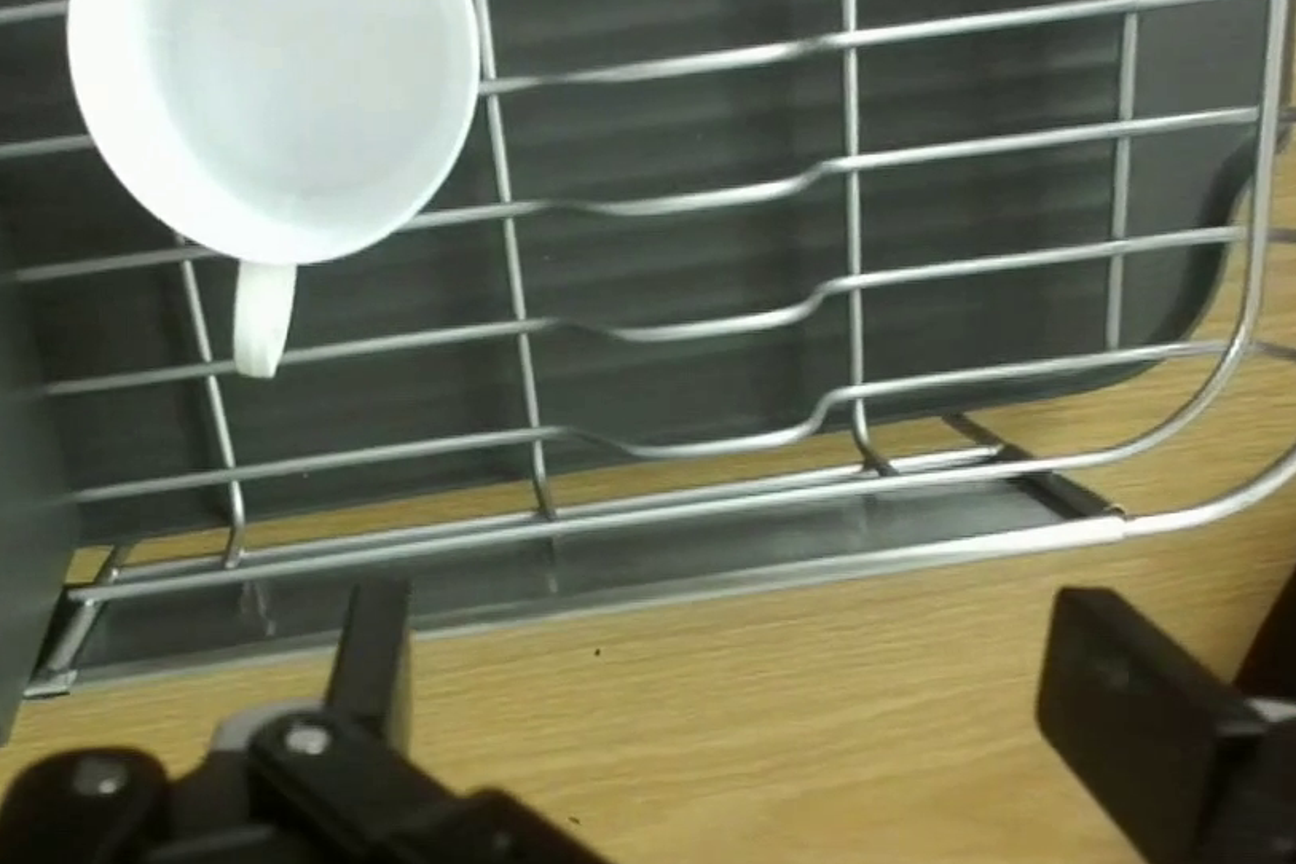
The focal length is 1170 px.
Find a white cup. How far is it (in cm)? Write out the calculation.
Location: (271, 19)
Edges: (94, 141), (463, 141)
Apparent size = 463 - 94 = 369 px
Physical size ≈ 6.6 cm
Distance from the camera = focal length · physical size / apparent size = 1170 · 6.6 / 369 = 20.9 cm
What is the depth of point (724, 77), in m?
0.310
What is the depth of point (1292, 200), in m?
0.367
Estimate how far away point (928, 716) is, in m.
0.433
